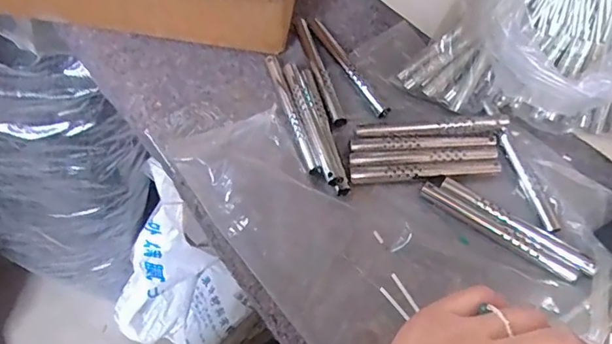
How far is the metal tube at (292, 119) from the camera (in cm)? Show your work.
Endpoints: (267, 55), (314, 172)
Physical size ≈ 9.5 cm
Size in pixels = √((314 - 267)² + (172 - 55)²) = 126 px
Focal length ≈ 500 px
Depth = focal length · physical size / size in pixels = 500 · 9.5 / 126 = 37.7 cm
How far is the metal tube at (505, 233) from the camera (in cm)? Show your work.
Endpoints: (421, 187), (577, 279)
Physical size ≈ 12.2 cm
Size in pixels = √((577 - 421)² + (279 - 187)²) = 181 px
Depth = focal length · physical size / size in pixels = 500 · 12.2 / 181 = 33.7 cm
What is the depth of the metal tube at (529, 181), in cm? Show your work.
Endpoints: (500, 133), (556, 231)
Physical size ≈ 8.0 cm
Size in pixels = √((556 - 500)² + (231 - 133)²) = 113 px
Depth = focal length · physical size / size in pixels = 500 · 8.0 / 113 = 35.4 cm
